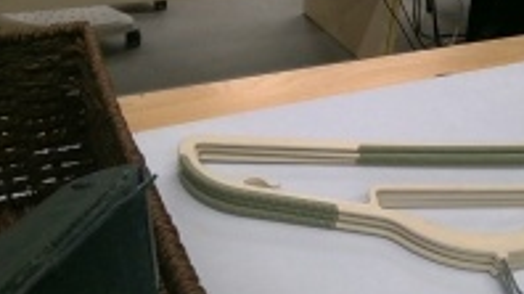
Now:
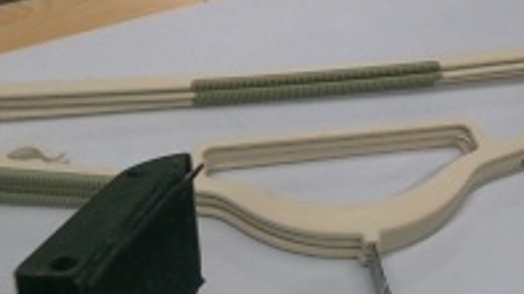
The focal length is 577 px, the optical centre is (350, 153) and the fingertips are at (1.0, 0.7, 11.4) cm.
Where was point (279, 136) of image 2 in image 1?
[425, 186]
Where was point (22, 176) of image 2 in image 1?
[257, 196]
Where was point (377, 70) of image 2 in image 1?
[489, 148]
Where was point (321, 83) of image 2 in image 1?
[450, 154]
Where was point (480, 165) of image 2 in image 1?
out of view
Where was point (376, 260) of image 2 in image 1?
[506, 271]
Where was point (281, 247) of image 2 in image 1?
[435, 260]
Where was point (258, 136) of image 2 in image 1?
[410, 185]
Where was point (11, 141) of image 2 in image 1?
[239, 174]
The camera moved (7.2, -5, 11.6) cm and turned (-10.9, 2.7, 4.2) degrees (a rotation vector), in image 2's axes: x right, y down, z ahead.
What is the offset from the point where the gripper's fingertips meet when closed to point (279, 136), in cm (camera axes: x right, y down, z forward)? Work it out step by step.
In image 1: (425, 186)
Lens distortion: small
Without the rotation = (425, 186) rotated by (10.9, -2.7, -4.2) degrees = (396, 71)
Shift in x = 396 - 279 = 117 px
Pixels from centre = 396 - 350 = 46 px
Depth = (focal length * move right - pixels from centre * move ahead) / shift = (577 * 7.2 - 46 * 11.6) / 117 = (4154.4 - 533.6) / 117 = 3620.8 / 117 = 30.9 cm
Right of the camera = (x - centre x) * depth / focal length = (279 - 350) * 30.9 / 577 = -3.8 cm
Down from the camera = (y - centre y) * depth / focal length = (136 - 153) * 30.9 / 577 = -0.9 cm
Offset = (right, down, depth) - fingertips = (-3.8, -0.9, 30.9) - (1.0, 0.7, 11.4) = (-4.8, -1.6, 19.5) cm
Between the fingers? no
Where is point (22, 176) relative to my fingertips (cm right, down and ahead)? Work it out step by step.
In image 1: (257, 196)
Lens distortion: small
Without the rotation = (257, 196) rotated by (10.9, -2.7, -4.2) degrees = (228, 94)
Shift in x = 228 - 22 = 206 px
Pixels from centre = 228 - 350 = -122 px
Depth = (focal length * move right - pixels from centre * move ahead) / shift = (577 * 7.2 - (-122) * 11.6) / 206 = (4154.4 - (-1415.2)) / 206 = 5569.6 / 206 = 27.0 cm
Right of the camera: about -15.5 cm
Down from the camera: about 1.1 cm
Offset = (right, down, depth) - fingertips = (-15.5, 1.1, 27.0) - (1.0, 0.7, 11.4) = (-16.5, 0.4, 15.6) cm
Between the fingers? no
